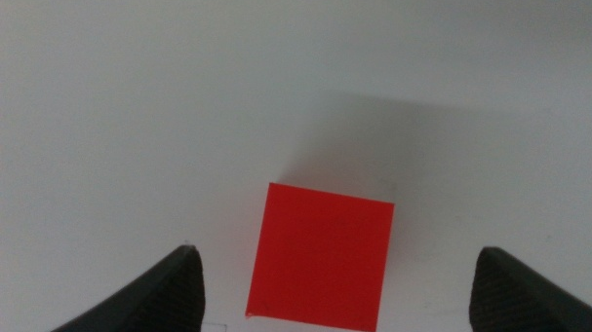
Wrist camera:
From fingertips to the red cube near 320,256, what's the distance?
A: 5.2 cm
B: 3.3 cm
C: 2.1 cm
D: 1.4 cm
A
